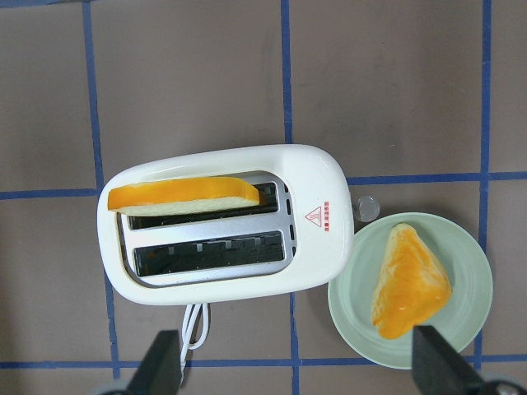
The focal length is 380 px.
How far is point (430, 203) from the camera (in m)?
0.482
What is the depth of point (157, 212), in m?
0.313
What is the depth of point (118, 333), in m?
0.523
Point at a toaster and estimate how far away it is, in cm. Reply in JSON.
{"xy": [286, 244], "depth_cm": 32.6}
